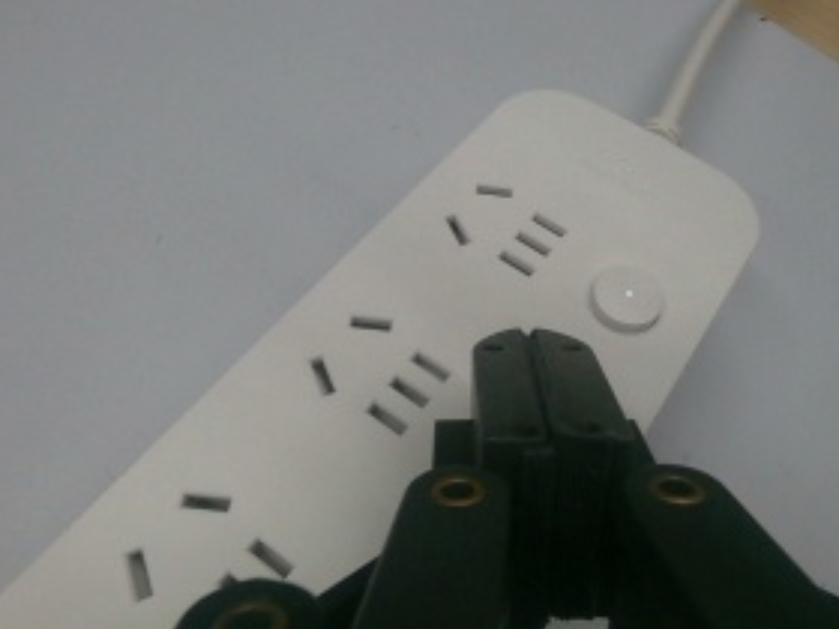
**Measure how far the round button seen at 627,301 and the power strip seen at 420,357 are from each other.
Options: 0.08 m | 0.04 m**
0.04 m

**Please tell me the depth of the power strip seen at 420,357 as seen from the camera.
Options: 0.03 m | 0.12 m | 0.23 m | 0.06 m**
0.12 m

